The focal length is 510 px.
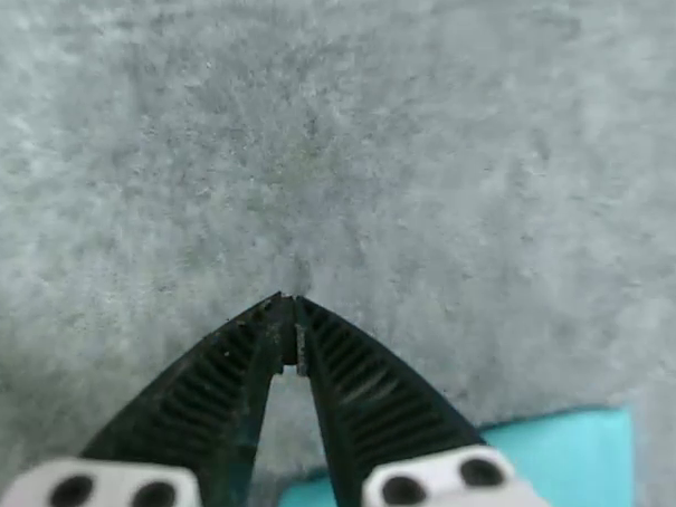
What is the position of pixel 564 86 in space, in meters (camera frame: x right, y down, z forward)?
(0.072, -0.053, 0.161)

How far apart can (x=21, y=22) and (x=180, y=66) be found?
4.6 cm

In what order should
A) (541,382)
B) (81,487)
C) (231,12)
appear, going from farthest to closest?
1. (541,382)
2. (231,12)
3. (81,487)

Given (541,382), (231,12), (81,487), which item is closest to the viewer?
(81,487)

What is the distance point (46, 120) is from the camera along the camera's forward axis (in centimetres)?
15.0

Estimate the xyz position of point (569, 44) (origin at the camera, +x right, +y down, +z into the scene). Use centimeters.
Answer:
(7.2, -6.5, 15.8)

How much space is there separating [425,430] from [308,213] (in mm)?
89

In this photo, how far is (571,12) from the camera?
0.511 ft

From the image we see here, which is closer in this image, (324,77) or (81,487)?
(81,487)

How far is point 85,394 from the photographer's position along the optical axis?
0.174 m

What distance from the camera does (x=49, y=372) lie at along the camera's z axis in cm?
17.1

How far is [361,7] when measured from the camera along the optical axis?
0.492ft

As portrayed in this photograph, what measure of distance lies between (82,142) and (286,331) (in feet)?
0.288

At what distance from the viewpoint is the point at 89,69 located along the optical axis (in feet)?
0.484

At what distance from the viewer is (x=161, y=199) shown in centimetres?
15.9

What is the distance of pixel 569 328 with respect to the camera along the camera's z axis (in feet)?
0.604

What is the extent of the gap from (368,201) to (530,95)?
0.061 m

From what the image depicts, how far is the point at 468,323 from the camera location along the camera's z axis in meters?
0.180

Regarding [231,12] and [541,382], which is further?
[541,382]

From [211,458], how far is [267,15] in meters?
0.122

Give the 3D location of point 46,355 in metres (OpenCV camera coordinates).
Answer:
(-0.097, 0.034, 0.169)

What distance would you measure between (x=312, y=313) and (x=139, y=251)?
0.070 m

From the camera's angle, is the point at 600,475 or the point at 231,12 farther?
the point at 600,475
